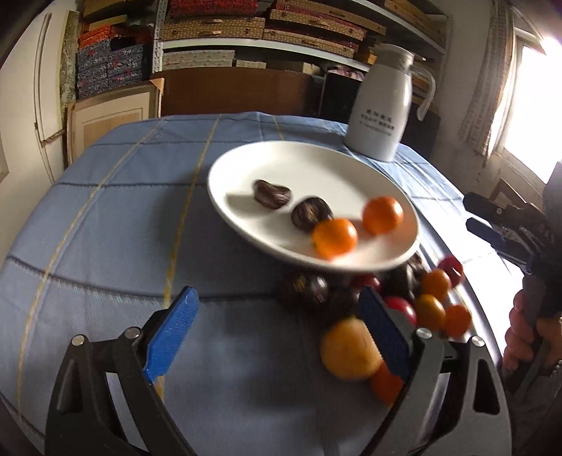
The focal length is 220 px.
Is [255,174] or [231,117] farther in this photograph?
[231,117]

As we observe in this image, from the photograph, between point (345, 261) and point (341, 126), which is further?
point (341, 126)

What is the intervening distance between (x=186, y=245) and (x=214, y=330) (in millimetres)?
89

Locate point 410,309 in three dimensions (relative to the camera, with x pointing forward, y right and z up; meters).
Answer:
(0.131, 0.099, -0.059)

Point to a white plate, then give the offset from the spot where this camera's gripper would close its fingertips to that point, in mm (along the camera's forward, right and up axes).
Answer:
[287,165], offset (192, 15, 136)

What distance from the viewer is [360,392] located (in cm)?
11.3

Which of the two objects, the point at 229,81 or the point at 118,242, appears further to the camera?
the point at 229,81

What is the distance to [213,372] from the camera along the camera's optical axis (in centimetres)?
11.6

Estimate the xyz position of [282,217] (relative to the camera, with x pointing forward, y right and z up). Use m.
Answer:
(0.225, 0.005, 0.014)

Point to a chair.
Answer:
(505, 189)

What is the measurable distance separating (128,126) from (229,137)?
1.030 ft

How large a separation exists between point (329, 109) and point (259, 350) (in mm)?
1233

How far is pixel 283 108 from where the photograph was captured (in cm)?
106.7

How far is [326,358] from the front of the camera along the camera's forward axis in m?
0.12

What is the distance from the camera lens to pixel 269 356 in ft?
0.43

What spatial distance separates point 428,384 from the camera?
0.128ft

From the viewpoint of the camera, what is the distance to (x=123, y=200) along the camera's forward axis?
0.22 meters

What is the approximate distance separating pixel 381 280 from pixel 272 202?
0.427 ft

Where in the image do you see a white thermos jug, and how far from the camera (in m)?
(384, 112), 0.385 m

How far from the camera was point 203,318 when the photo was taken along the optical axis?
0.474ft
